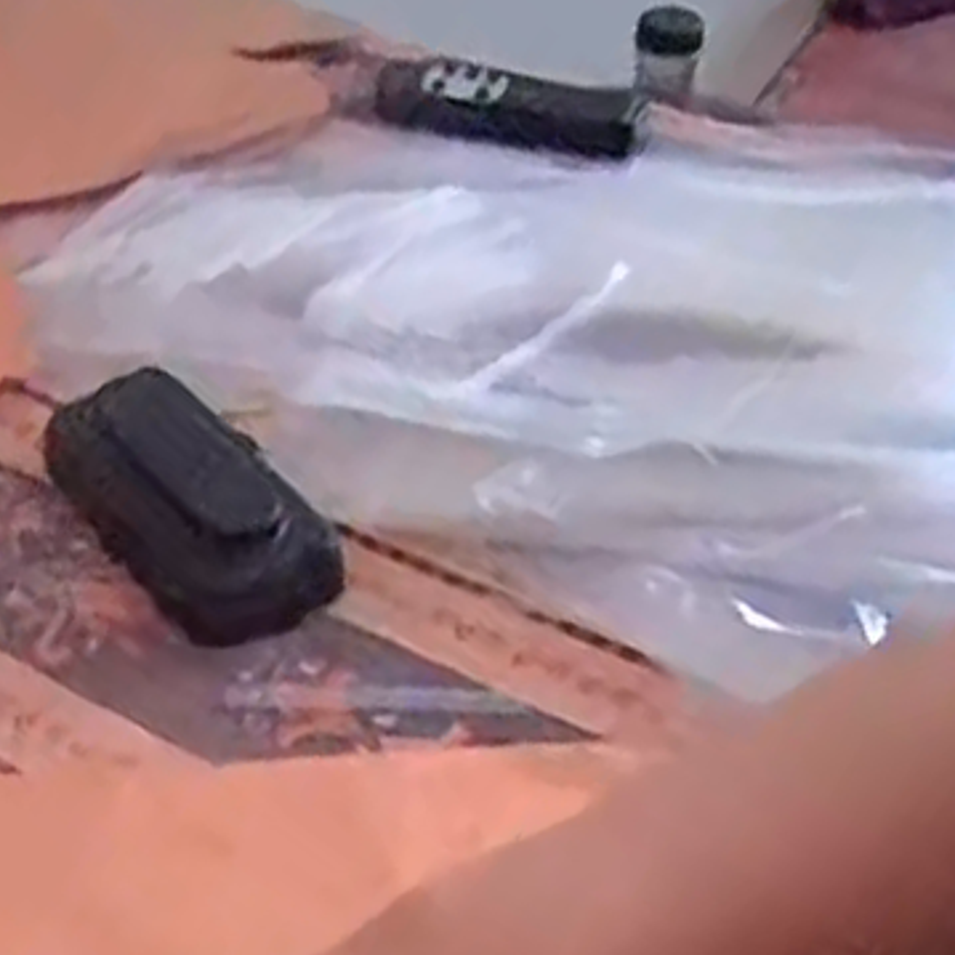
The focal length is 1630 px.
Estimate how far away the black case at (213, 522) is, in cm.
48.9
